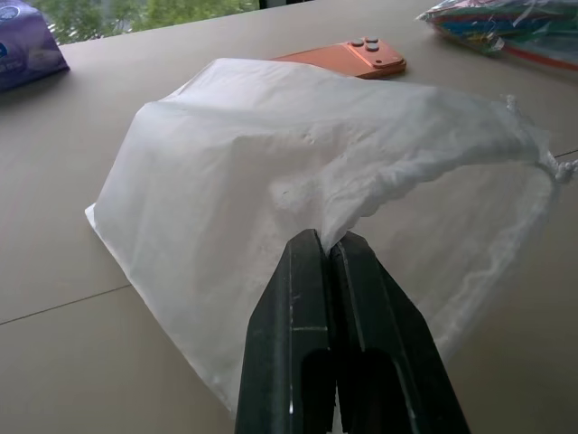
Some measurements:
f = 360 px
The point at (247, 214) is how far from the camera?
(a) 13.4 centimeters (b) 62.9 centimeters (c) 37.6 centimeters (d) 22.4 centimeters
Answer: a
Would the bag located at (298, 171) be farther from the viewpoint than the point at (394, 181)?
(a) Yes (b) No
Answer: a
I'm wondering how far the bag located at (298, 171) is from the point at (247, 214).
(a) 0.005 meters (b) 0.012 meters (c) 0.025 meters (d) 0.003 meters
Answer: c
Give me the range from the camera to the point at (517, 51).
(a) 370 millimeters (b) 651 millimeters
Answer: a
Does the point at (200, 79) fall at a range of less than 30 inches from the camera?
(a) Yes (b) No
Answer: a
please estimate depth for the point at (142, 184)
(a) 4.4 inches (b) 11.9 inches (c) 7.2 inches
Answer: c
